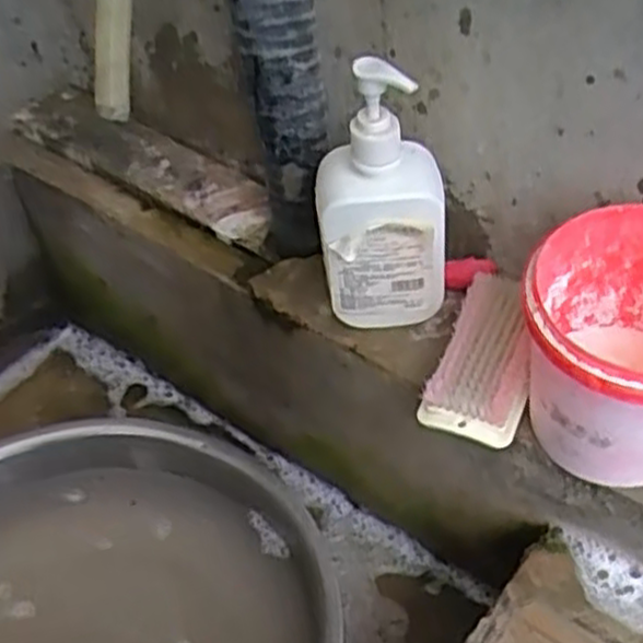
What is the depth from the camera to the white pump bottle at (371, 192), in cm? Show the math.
Edge pixels: (366, 55), (393, 327)
Actual span across the line of sight ≈ 17.9 cm
Span in the image = √((393 - 366)² + (327 - 55)²) = 273 px
Focal length ≈ 840 px
Depth = focal length × actual span / span in the image = 840 × 17.9 / 273 = 55.1 cm
